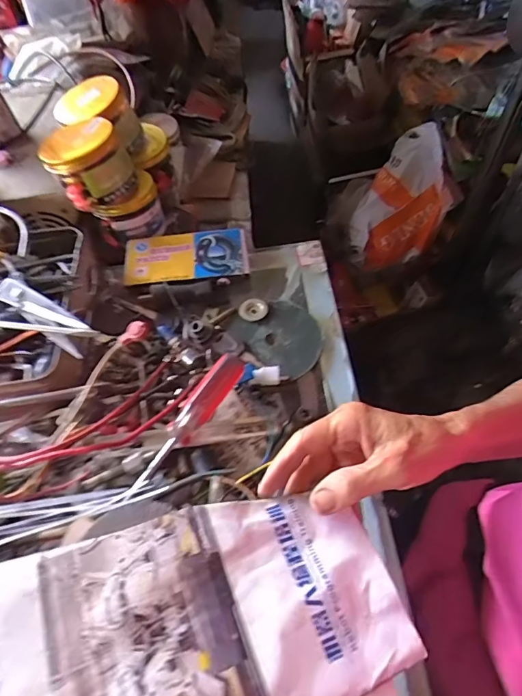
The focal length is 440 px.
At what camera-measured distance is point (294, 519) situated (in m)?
0.296

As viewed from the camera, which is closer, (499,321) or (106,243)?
(106,243)

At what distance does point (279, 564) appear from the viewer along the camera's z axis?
0.276 m

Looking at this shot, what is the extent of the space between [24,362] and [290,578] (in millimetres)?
327

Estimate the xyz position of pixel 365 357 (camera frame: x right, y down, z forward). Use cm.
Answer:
(32.9, 2.9, 137.0)

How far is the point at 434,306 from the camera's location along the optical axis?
1.298 meters

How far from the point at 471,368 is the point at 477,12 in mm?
1166

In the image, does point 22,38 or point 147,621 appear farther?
point 22,38

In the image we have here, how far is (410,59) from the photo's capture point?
128.9 centimetres

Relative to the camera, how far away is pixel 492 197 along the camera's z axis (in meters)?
1.096

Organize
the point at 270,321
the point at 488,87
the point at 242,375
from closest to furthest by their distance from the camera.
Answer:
the point at 242,375, the point at 270,321, the point at 488,87

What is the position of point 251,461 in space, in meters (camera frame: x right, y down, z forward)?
(-0.008, 0.102, 0.393)

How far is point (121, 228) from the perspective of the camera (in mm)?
526

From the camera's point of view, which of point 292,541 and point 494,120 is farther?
point 494,120

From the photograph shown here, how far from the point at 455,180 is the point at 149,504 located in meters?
1.117

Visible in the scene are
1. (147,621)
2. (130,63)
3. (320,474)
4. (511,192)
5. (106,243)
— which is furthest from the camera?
(511,192)

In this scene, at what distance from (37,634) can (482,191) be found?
1.230 meters

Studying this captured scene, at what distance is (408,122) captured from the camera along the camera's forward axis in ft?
5.554

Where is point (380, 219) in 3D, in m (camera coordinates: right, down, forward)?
(0.338, -0.362, 1.234)

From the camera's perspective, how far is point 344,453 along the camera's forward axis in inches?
12.70

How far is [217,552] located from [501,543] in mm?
241

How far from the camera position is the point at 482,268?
1.231m

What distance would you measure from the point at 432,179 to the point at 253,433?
1013 millimetres
